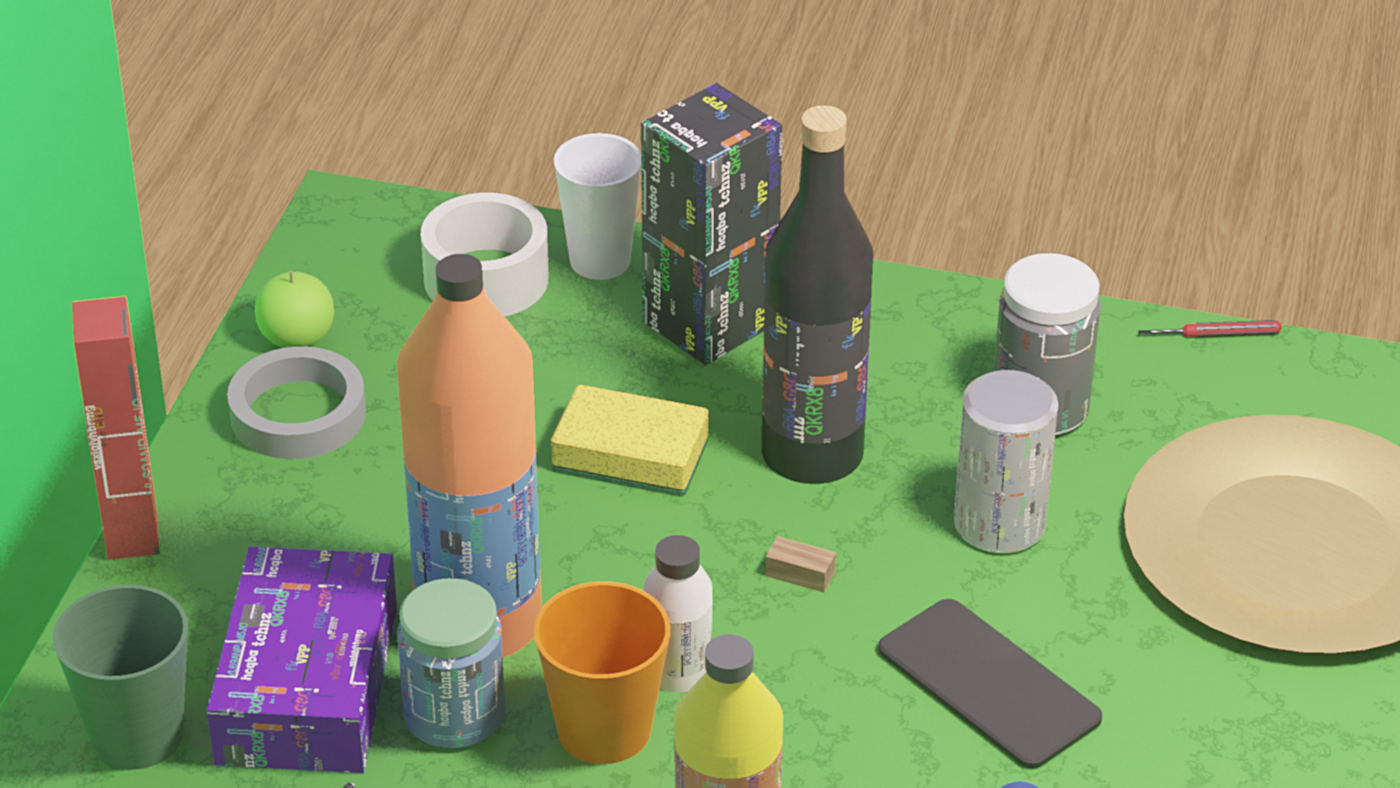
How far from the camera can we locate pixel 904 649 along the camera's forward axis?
7.384ft

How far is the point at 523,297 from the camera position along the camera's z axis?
2.53m

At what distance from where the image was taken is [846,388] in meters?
2.34

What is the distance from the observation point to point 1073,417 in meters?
2.42

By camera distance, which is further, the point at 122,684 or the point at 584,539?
the point at 584,539

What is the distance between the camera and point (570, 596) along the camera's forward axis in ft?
7.12

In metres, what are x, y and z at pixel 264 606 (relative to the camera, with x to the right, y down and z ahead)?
(-0.295, 0.144, 2.215)

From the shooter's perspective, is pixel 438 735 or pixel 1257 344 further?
pixel 1257 344

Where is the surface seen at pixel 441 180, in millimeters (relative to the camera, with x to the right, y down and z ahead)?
(-335, -276, 4239)

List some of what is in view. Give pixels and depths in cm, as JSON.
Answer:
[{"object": "plate", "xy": [1275, 531], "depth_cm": 234.8}, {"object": "box", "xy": [303, 660], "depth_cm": 217.6}]

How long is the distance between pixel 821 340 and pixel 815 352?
1.2cm

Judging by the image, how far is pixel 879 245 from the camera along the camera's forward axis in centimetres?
413.9

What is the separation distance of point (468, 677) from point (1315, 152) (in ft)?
7.89

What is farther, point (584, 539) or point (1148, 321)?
point (1148, 321)

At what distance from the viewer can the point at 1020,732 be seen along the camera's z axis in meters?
2.19

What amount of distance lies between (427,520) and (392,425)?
271mm

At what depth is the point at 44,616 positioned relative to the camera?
2712mm

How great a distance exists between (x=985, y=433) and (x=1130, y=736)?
232 millimetres
